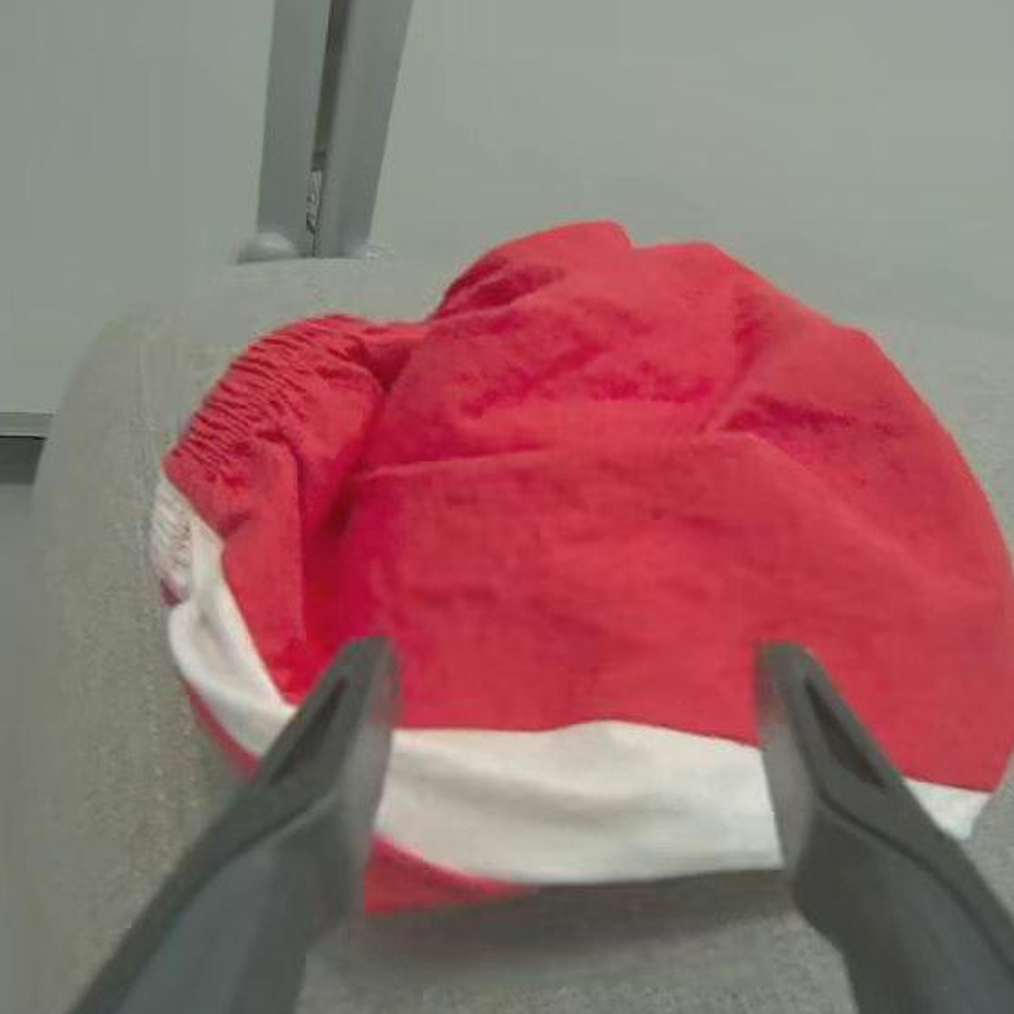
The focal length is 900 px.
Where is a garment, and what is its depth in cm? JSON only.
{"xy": [591, 480], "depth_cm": 17.3}
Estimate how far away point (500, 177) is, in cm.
64.8
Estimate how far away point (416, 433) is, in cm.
18.6
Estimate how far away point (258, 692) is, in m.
0.156
